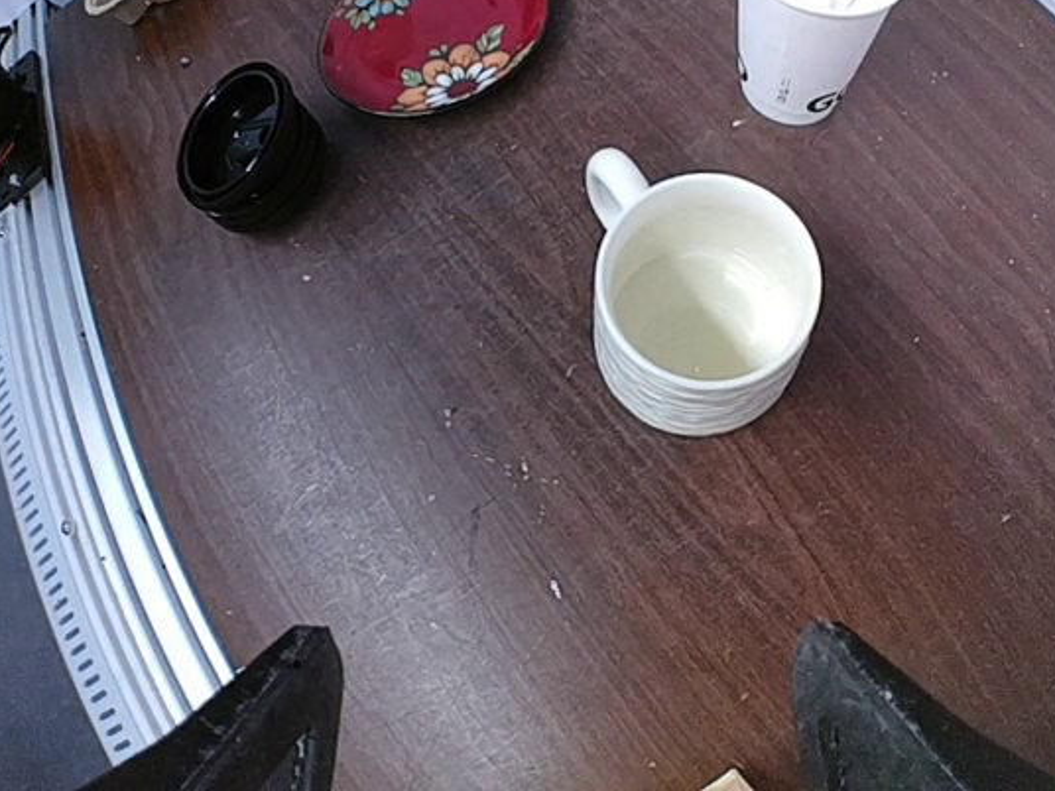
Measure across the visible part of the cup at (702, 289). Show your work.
Real size ~ 8.9 cm
Endpoints: (594, 295), (820, 284)
Size in the image = sqrt((820 - 594)**2 + (295 - 284)**2) = 226 px
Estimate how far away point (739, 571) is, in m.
0.29
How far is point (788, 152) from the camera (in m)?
0.36
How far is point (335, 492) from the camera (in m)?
0.33
